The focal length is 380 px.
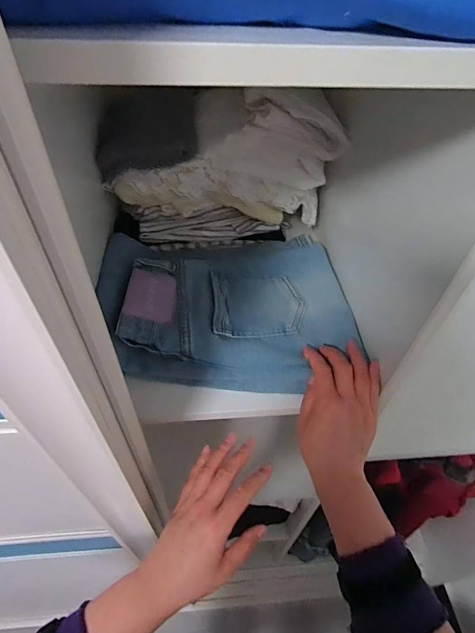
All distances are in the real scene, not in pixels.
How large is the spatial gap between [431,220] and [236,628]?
1.412m

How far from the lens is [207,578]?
0.354m

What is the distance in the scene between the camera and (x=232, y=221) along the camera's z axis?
595 mm

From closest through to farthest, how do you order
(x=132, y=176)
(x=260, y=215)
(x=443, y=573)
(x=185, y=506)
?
(x=185, y=506) → (x=132, y=176) → (x=260, y=215) → (x=443, y=573)

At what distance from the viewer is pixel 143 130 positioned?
555 millimetres

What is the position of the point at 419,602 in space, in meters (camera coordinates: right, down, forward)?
(0.166, 0.261, 0.347)

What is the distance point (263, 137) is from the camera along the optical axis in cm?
49.5

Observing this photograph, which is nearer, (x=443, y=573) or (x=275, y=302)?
(x=275, y=302)

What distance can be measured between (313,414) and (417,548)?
1223 millimetres

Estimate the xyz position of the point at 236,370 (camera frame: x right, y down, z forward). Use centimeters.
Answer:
(-0.1, 6.6, 46.3)

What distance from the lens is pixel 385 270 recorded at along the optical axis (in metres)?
0.496

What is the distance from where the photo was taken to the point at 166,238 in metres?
0.579

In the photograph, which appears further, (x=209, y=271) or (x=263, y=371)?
(x=209, y=271)

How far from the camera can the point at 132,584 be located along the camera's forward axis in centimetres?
35.8

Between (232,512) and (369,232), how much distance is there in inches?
15.47

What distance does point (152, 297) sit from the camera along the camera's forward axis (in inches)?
19.10

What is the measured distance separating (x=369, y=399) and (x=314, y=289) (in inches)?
7.14

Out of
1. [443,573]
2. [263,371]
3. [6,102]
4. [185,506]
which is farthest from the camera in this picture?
[443,573]

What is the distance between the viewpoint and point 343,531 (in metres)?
0.372

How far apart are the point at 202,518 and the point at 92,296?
0.856 ft

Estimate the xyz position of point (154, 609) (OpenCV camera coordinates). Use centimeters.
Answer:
(-7.5, 26.3, 34.2)

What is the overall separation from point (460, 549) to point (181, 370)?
1.191 m

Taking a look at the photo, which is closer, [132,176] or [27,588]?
[132,176]
